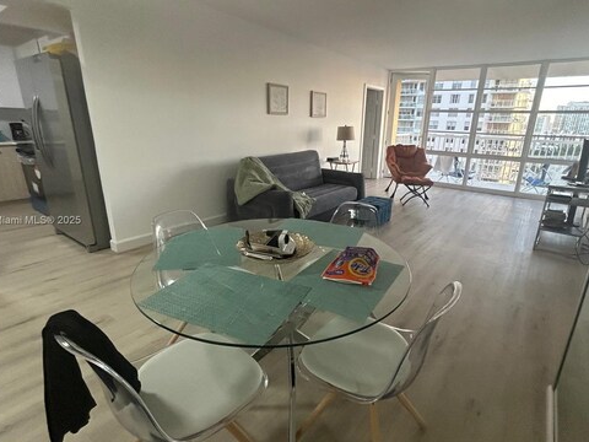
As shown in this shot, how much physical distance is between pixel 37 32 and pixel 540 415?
20.2ft

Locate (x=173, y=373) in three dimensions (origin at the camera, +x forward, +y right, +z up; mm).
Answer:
(1208, -441, -564)

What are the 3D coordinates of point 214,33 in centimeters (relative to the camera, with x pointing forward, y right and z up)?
(347, -84, 200)

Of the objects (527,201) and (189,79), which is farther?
(527,201)

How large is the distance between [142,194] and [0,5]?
1.86 m

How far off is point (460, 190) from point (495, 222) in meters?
2.14

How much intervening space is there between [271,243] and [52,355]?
873 millimetres

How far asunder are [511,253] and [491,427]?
238 centimetres

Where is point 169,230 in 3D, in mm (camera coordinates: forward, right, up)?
(2231, -838, -63)

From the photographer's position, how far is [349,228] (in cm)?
191

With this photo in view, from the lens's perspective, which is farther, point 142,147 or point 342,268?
point 142,147

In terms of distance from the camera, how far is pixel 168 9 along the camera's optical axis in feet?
10.1

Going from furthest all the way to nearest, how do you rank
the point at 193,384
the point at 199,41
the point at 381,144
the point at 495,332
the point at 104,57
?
the point at 381,144
the point at 199,41
the point at 104,57
the point at 495,332
the point at 193,384

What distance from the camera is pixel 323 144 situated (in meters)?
5.46

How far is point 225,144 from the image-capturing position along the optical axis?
3.85m

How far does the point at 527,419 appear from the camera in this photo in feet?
4.70

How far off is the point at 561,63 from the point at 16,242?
794 cm

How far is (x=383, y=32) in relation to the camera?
12.7 feet

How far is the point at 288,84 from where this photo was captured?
4.44 metres

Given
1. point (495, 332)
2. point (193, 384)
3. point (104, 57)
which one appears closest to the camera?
point (193, 384)

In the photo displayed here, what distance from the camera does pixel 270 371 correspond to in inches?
69.9

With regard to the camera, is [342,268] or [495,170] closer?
[342,268]

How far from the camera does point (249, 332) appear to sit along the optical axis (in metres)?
1.02
